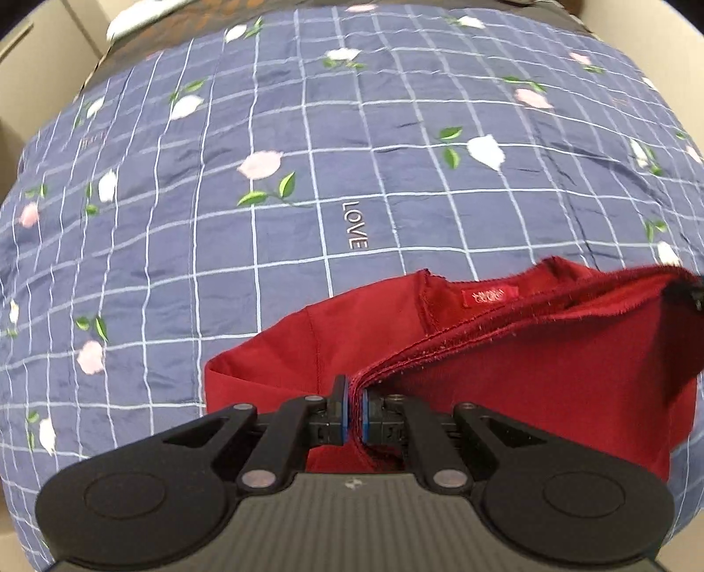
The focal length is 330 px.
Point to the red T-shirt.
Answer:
(550, 379)

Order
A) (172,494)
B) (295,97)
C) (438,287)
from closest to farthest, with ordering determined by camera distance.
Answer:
(172,494), (438,287), (295,97)

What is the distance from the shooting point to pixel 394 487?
0.189ft

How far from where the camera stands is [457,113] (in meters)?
0.339

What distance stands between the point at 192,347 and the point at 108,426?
152mm

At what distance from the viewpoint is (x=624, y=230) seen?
0.297 meters

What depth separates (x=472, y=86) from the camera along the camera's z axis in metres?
0.351

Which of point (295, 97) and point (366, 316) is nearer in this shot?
point (366, 316)

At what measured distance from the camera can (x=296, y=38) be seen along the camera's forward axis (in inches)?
15.46

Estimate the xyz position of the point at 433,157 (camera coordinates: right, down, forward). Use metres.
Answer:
(0.088, -0.166, 0.332)

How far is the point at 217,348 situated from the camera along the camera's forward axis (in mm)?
289

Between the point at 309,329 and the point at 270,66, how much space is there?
0.399 m

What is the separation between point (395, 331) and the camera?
10.58 inches

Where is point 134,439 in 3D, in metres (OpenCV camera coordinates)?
(-0.234, 0.142, 0.267)

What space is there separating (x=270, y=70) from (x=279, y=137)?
0.151m

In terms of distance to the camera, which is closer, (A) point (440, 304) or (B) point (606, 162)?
(A) point (440, 304)

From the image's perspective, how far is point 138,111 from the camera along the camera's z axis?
0.377m

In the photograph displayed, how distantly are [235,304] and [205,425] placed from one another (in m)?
0.236
